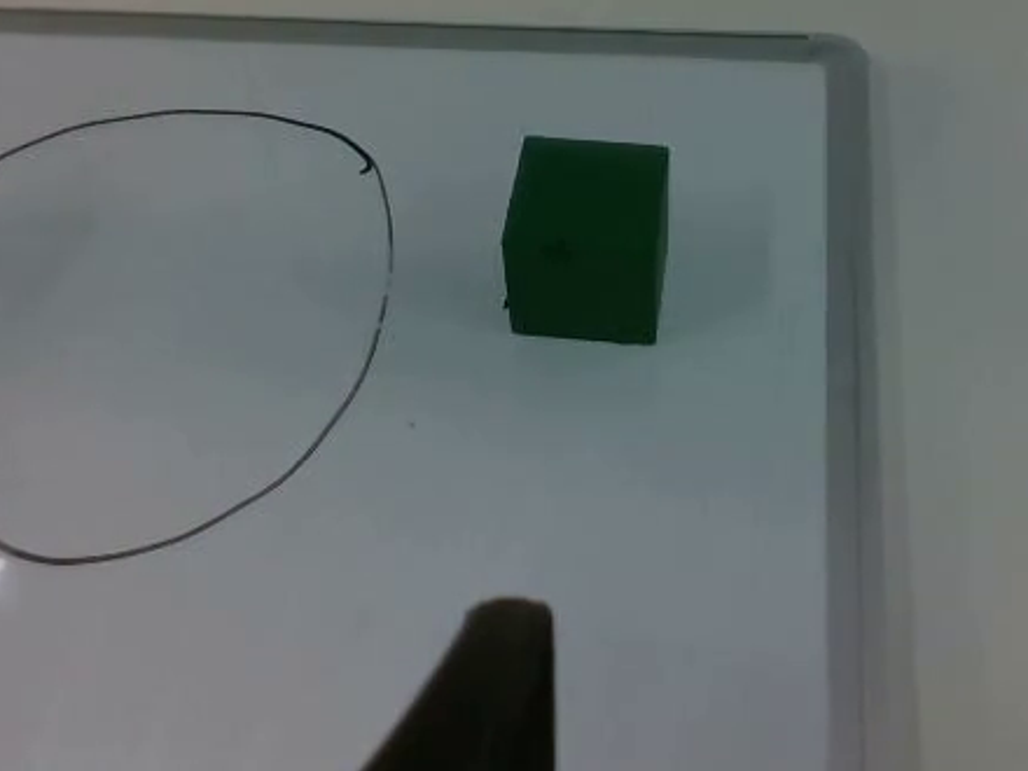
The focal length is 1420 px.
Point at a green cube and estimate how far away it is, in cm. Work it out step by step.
Position in the image: (585, 239)
Endpoints: (578, 339), (592, 141)
Span in pixels = √((592 − 578)² + (339 − 141)²) = 198 px
Actual span ≈ 6.7 cm
Distance from the camera = focal length × actual span / span in pixels = 1420 × 6.7 / 198 = 48.1 cm
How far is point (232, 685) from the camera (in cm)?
40.9
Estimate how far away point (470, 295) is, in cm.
50.3
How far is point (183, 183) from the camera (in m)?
0.547
